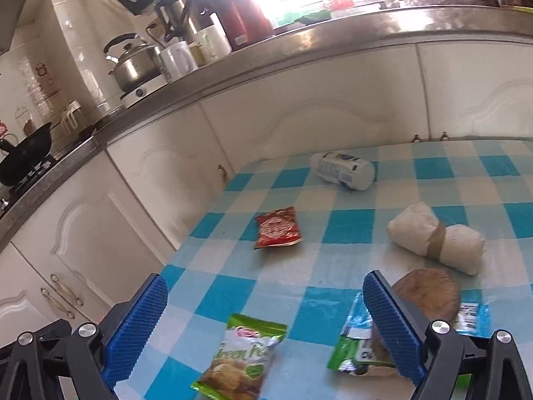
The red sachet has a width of 46 mm.
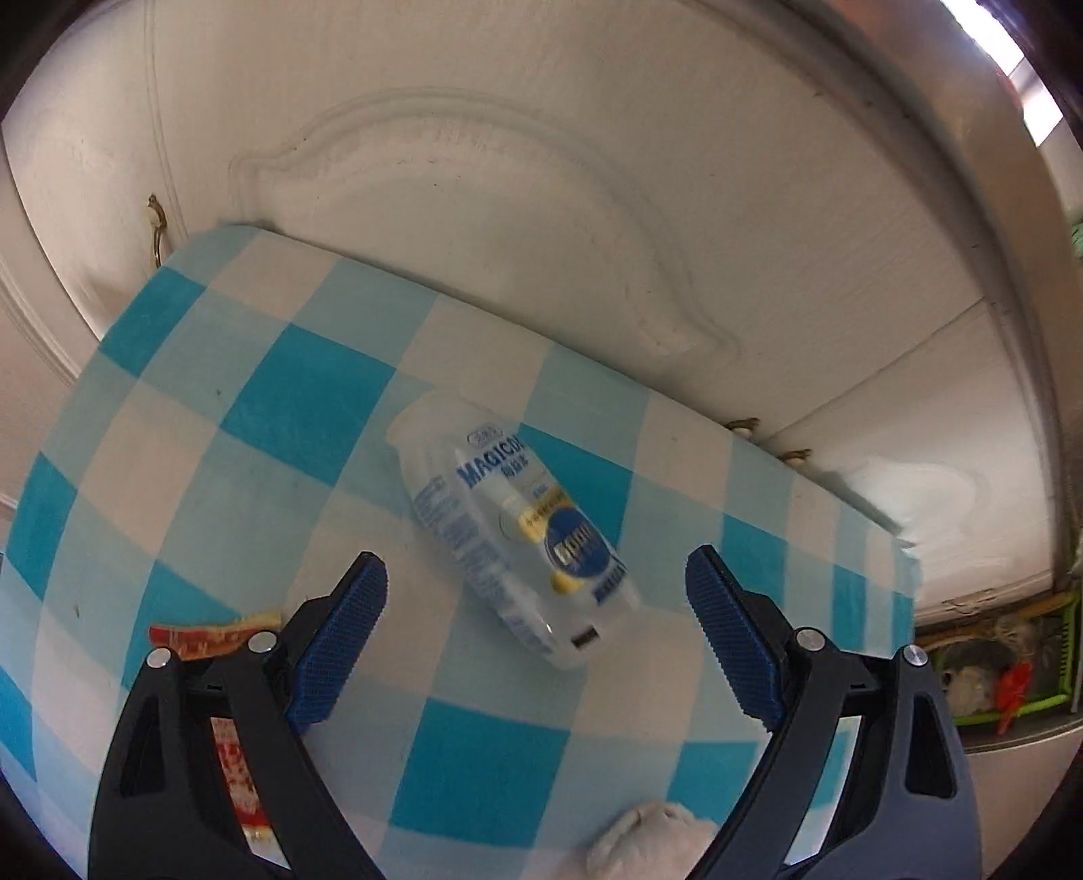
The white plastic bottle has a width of 38 mm.
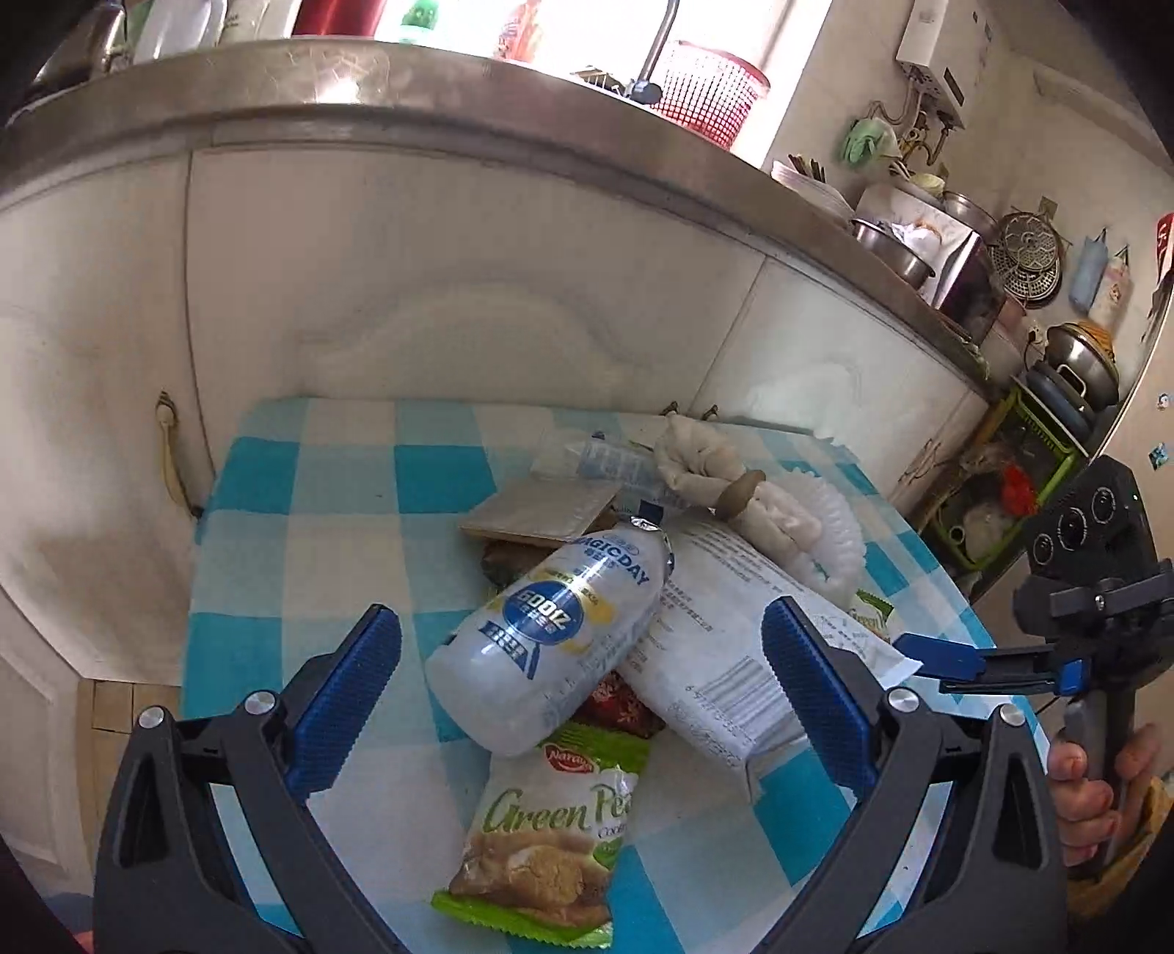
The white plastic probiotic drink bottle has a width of 39 mm.
